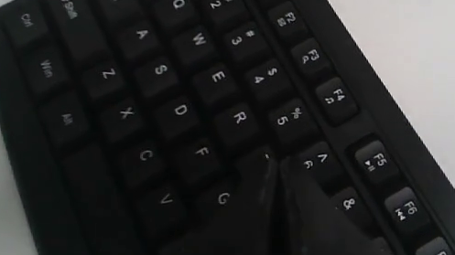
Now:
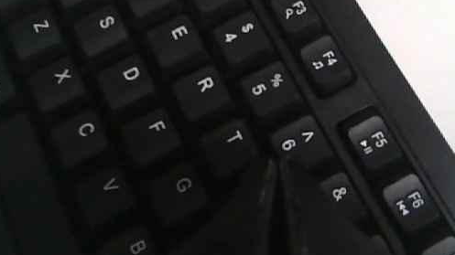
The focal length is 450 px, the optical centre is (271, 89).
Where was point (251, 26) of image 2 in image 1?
[275, 70]
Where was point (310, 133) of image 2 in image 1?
[325, 155]
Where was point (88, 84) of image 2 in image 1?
[146, 119]
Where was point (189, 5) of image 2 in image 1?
[225, 54]
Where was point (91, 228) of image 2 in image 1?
[151, 234]
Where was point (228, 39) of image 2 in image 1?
[257, 81]
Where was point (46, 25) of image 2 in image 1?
[112, 72]
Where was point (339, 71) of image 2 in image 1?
[346, 105]
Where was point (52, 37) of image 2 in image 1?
[117, 82]
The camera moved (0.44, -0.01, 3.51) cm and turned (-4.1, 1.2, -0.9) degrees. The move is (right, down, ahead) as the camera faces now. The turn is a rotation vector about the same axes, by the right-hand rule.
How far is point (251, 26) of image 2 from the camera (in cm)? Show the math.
Same point in image 1: (275, 70)
Lens distortion: small
Without the rotation = (275, 70) rotated by (4.1, -1.2, 0.9) degrees = (266, 38)
Disparity in x = 266 - 251 = 15 px
Pixels from centre = 266 - 271 = -5 px
Depth = (focal length * move right - pixels from centre * move ahead) / disparity = (450 * 0.44 - (-5) * 3.51) / 15 = (198 - (-17.55)) / 15 = 215.55 / 15 = 14.4 cm
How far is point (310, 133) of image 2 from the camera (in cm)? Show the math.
Same point in image 1: (325, 155)
Lens distortion: small
Without the rotation = (325, 155) rotated by (4.1, -1.2, 0.9) degrees = (314, 123)
Disparity in y = 123 - 133 = -10 px
Pixels from centre = 123 - 89 = 34 px
Depth = (focal length * move down - pixels from centre * move ahead) / disparity = (450 * (-0.01) - 34 * 3.51) / (-10) = (-4.5 - 119.34) / (-10) = -123.84 / (-10) = 12.4 cm
